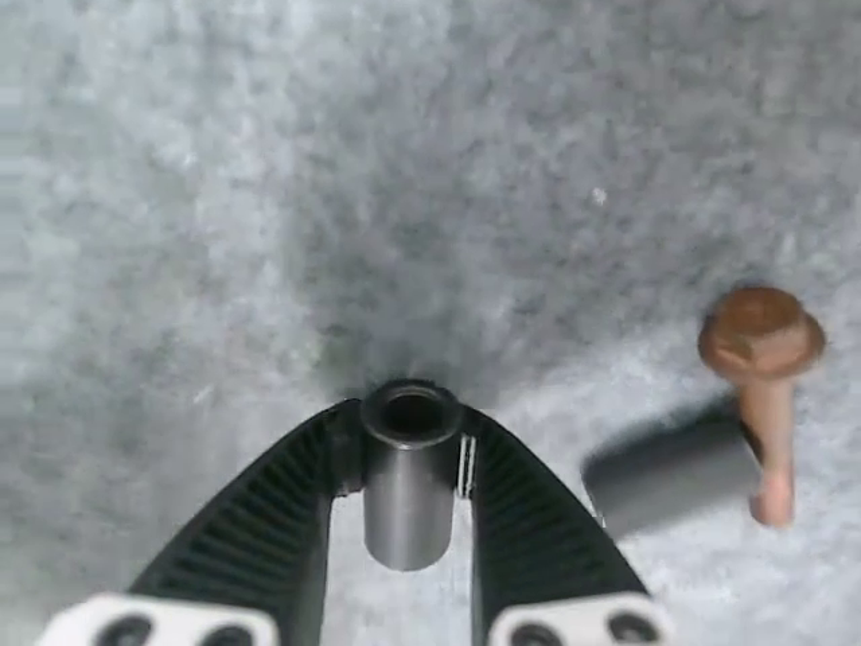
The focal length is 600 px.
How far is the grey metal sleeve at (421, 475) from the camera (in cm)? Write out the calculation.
Physical size ≈ 1.7 cm
Edges: (365, 475), (456, 475)
Apparent size = 456 - 365 = 91 px
Depth = focal length · physical size / apparent size = 600 · 1.7 / 91 = 11.2 cm
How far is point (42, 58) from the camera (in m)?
0.086
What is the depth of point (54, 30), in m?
0.084
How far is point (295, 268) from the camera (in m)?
0.108
